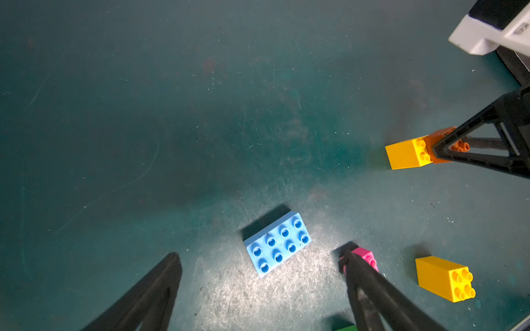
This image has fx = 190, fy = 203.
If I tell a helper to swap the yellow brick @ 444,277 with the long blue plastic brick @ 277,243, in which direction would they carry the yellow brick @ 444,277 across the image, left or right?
left

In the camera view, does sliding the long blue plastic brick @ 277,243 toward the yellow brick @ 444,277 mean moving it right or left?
right

